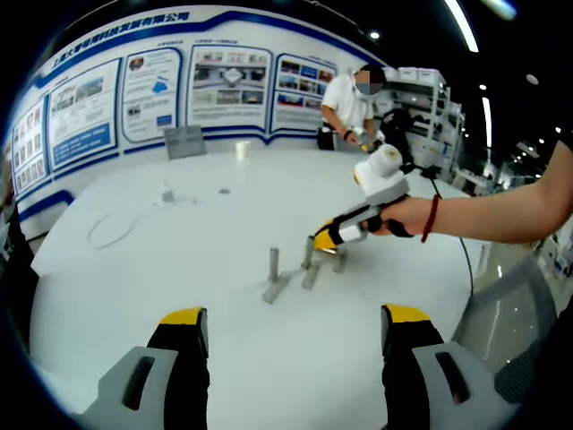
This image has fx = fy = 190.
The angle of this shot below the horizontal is 29 deg.
